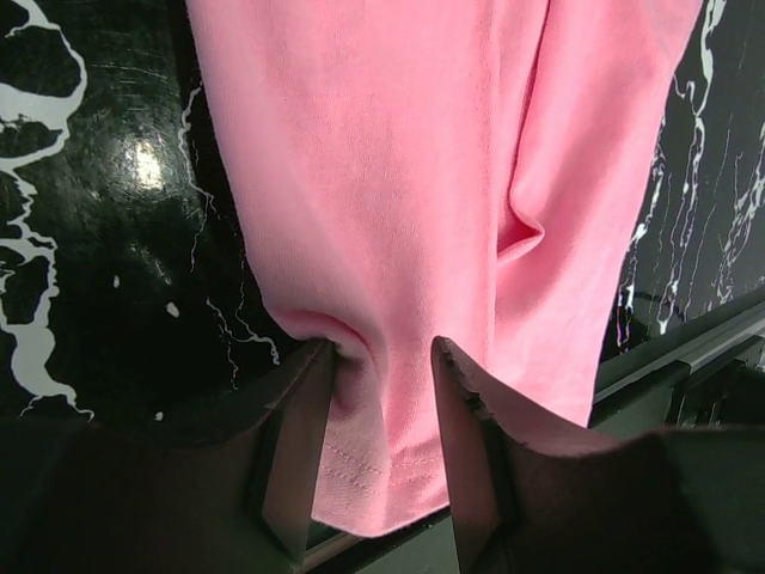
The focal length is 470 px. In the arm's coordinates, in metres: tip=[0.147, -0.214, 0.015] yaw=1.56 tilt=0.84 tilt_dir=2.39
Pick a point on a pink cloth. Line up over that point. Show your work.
Pink cloth: at (436, 160)
Going straight down, the gripper lands at: (378, 351)
Gap right in the picture: about 0.024 m
Gap up in the picture: about 0.059 m
Picture right, in the arm's axes = (cos(yaw), sin(yaw)) = (cos(1.56), sin(1.56)) = (0.011, 1.000)
Picture up, in the arm's axes = (-sin(yaw), cos(yaw)) = (-1.000, 0.011)
Move = gap right * picture right + gap up * picture up = 0.024 * (0.011, 1.000) + 0.059 * (-1.000, 0.011) = (-0.059, 0.025) m
Target = tip + move = (0.147, -0.214) + (-0.059, 0.025) = (0.088, -0.189) m
Distance to move = sqrt((-0.059)^2 + 0.025^2) = 0.064 m
Already lined up (within 0.02 m)? 0.064 >= 0.02, so no
